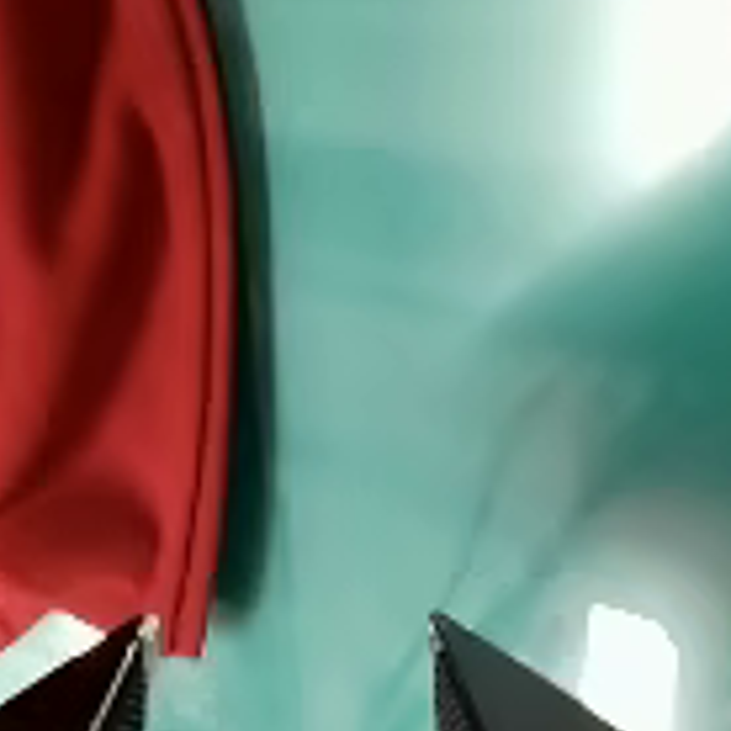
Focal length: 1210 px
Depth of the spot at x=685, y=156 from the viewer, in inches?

about 6.3 inches

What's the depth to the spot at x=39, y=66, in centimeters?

about 19.9 centimeters

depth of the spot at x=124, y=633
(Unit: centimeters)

about 15.2 centimeters

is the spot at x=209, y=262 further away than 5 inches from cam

yes

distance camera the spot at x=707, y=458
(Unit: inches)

about 6.9 inches

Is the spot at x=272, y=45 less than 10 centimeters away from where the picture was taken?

no

